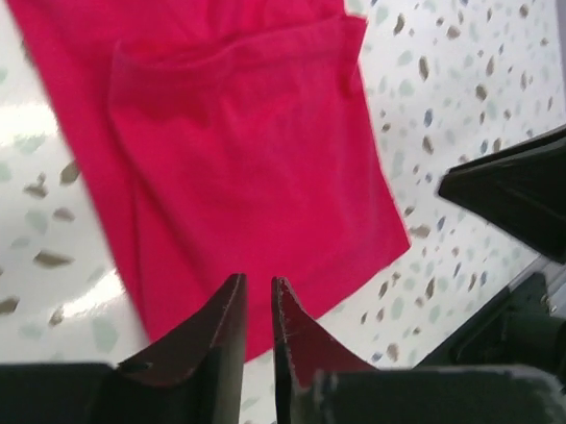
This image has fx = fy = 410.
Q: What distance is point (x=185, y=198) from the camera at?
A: 245 mm
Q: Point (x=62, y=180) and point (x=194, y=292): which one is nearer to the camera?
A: Point (x=62, y=180)
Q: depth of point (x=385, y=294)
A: 362 mm
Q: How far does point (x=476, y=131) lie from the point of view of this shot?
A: 433 mm
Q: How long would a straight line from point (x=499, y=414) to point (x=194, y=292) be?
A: 233 mm
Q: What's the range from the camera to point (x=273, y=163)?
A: 277 mm
